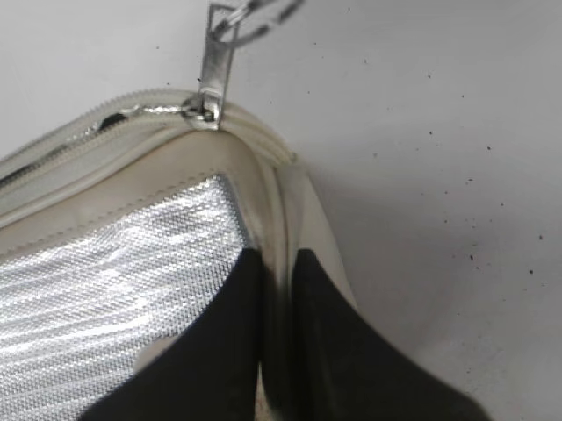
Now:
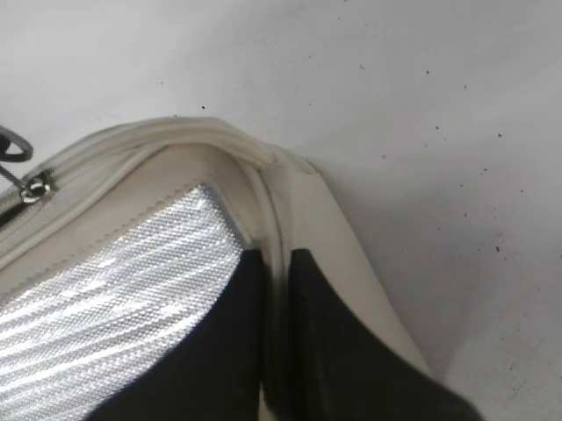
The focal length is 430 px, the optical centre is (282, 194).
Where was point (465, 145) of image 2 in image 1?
[454, 153]
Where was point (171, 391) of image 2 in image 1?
on the gripper
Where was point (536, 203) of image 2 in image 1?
[513, 218]
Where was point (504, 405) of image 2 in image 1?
hidden
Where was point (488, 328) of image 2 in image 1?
[452, 332]
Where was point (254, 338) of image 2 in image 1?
on the gripper
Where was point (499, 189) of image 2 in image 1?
[480, 201]
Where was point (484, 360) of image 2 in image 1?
[444, 362]
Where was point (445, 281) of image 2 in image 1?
[417, 284]
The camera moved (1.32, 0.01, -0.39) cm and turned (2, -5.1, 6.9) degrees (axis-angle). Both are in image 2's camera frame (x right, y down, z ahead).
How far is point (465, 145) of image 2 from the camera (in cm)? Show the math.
Match in image 1: (454, 153)
Lens distortion: small
Without the rotation = (454, 153) rotated by (-2, 5.1, -6.9) degrees = (494, 143)
Parallax in x = 494 − 465 = 29 px
Pixels from centre = 494 − 282 = 212 px
Depth = (focal length × move right − pixels from centre × move ahead) / parallax = (430 × 1.32 − 212 × (-0.39)) / 29 = (567.6 − (-82.68)) / 29 = 650.28 / 29 = 22.4 cm
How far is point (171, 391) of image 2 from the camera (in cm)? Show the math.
Match in image 1: it moves with the camera, so can't triangulate
Depth by eye ≈ 6.1 cm
